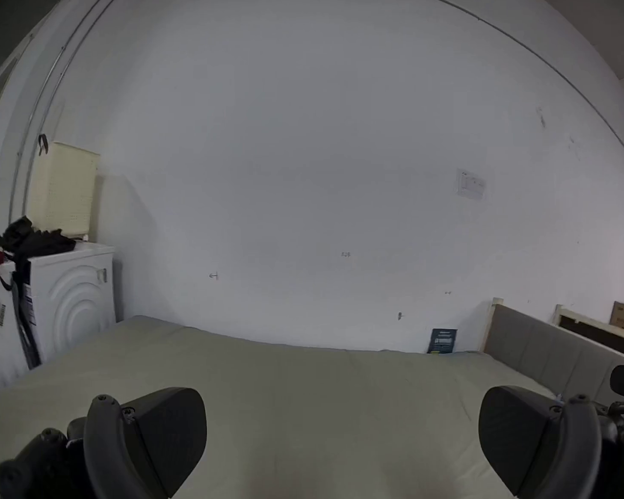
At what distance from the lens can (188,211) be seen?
1.16m

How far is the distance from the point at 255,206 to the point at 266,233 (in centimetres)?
14.4

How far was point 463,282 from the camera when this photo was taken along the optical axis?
3.864ft

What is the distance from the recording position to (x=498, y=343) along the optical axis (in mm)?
991

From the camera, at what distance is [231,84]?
1.12 meters

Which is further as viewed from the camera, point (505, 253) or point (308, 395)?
point (505, 253)

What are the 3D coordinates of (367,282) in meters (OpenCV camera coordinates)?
(0.275, 0.165, 1.176)

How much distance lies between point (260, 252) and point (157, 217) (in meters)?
0.63

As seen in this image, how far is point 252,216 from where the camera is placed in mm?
1161

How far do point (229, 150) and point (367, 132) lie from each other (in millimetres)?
703

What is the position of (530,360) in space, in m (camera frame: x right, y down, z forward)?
(1.010, 0.504, 0.730)

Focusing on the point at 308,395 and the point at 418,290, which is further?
the point at 418,290

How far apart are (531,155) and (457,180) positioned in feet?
2.47

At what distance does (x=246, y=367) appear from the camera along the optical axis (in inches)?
31.37

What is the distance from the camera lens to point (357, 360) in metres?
0.96

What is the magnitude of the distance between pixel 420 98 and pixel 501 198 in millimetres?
772

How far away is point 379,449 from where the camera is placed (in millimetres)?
462

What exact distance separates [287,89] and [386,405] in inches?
58.59

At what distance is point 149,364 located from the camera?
25.82 inches

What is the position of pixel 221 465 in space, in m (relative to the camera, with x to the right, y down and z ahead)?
(-0.219, 0.456, 0.366)

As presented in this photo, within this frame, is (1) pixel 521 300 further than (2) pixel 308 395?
Yes
